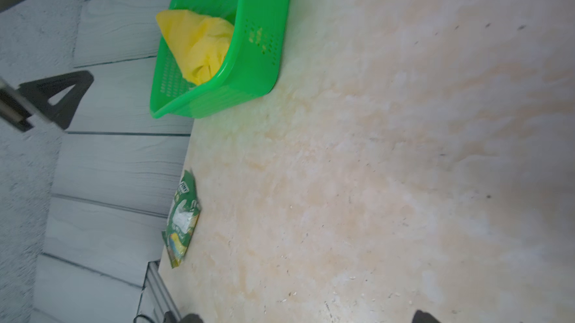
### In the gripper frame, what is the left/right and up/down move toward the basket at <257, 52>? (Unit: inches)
left 3.1 in; up 4.3 in

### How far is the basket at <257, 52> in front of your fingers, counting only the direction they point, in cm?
approx. 29.4 cm

